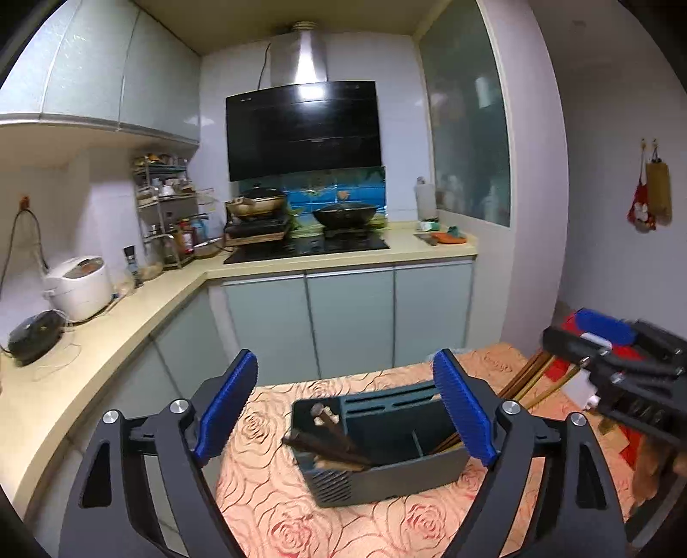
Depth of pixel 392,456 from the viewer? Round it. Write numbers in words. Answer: One foot
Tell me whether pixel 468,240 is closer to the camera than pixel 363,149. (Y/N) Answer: Y
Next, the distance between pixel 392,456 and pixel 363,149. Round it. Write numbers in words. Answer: Five feet
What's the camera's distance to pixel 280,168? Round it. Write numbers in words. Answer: Four feet
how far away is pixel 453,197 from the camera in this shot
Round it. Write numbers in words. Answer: Four feet
